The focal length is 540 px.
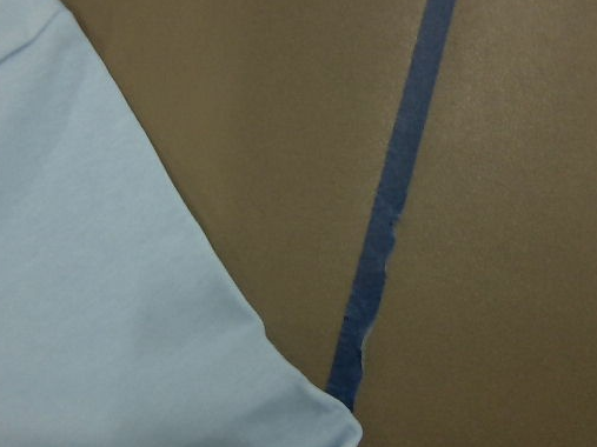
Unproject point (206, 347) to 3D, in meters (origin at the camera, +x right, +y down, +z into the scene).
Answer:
(-0.030, 0.041, 0.178)

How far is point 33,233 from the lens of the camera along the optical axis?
0.190 metres

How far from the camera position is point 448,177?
18.7 centimetres

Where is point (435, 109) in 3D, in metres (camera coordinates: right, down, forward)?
(0.048, -0.040, 0.192)

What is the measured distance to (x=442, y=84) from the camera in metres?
0.194

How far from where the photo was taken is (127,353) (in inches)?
7.08

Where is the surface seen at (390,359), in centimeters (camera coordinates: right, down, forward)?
(2.9, 4.3, 17.5)

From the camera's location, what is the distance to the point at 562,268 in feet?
0.585

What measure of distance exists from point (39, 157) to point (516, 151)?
16.9 cm

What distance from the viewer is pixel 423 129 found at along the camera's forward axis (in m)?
0.191

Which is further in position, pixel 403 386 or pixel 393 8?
pixel 393 8

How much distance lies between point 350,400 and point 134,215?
95 mm

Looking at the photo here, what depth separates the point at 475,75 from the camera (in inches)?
7.64

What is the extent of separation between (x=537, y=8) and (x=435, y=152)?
0.067 metres

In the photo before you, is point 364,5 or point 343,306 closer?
point 343,306

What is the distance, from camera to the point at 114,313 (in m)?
0.183

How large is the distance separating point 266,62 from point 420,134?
0.204 feet

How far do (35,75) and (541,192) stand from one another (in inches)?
7.38

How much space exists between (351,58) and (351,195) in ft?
0.171

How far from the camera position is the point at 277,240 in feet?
0.608
